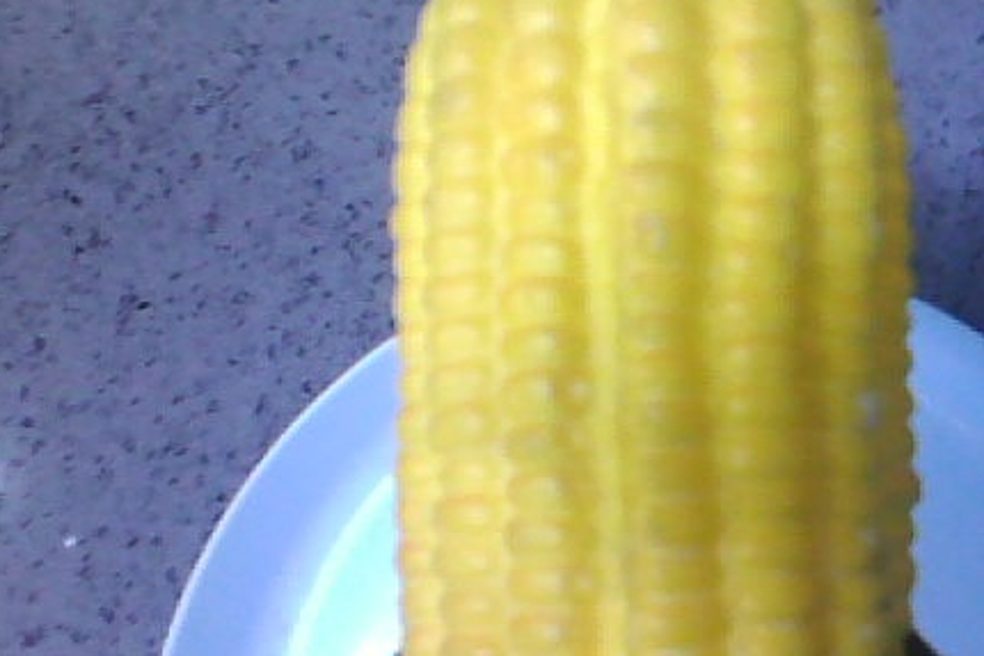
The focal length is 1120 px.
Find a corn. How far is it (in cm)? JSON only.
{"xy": [651, 225], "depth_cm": 8.4}
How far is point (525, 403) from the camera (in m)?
0.085
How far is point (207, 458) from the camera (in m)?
0.238
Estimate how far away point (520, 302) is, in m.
0.085
